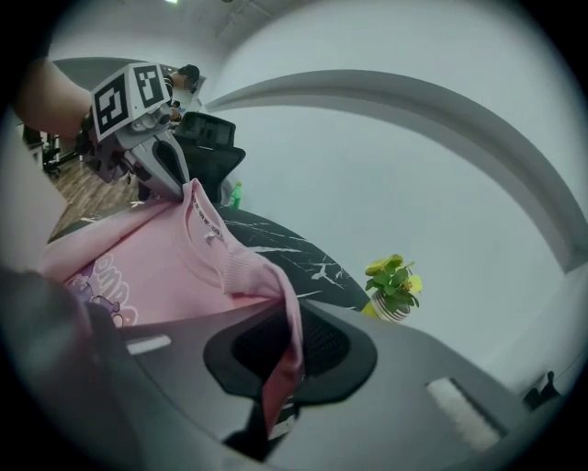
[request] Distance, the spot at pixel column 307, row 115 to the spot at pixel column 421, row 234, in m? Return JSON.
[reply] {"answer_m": 0.928}
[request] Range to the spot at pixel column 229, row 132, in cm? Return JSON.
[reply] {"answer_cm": 65.1}
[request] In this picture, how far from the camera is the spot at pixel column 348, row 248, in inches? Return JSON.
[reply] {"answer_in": 26.1}
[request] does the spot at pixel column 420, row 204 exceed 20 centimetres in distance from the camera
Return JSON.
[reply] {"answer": true}
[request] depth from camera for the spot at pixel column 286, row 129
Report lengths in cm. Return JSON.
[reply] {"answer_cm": 86.3}
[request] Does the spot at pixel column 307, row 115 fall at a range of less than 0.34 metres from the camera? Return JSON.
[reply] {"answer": false}
